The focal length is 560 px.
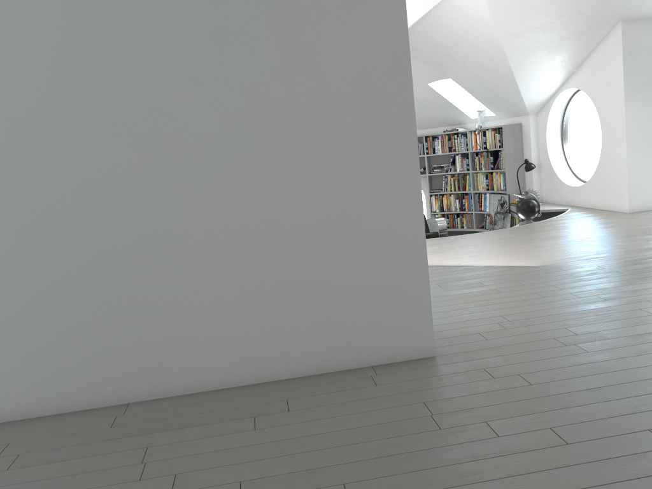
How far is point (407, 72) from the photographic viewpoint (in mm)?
2936

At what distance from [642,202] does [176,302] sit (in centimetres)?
673

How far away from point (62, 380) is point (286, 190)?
1.50 meters

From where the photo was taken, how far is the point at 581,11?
268 inches

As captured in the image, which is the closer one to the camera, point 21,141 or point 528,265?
point 21,141

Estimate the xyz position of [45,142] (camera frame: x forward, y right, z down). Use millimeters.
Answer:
(2741, -1362, -411)

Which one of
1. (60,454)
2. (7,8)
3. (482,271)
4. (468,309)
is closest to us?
(60,454)

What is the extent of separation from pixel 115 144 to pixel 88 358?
1100 mm

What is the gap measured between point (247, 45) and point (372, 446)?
1.95 meters

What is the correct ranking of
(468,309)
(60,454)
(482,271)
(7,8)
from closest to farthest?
(60,454)
(7,8)
(468,309)
(482,271)

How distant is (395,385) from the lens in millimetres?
2802

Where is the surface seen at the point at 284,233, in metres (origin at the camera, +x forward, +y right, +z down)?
(2.95, -0.21, 0.03)

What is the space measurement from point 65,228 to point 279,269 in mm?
1081

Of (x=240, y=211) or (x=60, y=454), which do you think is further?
(x=240, y=211)

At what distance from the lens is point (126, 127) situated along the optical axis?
2782mm

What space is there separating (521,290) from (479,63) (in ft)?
16.4

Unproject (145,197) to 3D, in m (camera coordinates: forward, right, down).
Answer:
(2.83, -0.91, -0.15)

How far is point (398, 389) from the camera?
2.75 metres

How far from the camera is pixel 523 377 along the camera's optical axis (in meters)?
2.73

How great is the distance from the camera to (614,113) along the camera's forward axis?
747 centimetres

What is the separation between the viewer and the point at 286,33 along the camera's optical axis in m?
2.83

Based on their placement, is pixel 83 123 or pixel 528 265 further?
pixel 528 265

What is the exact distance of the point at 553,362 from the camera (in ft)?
9.43
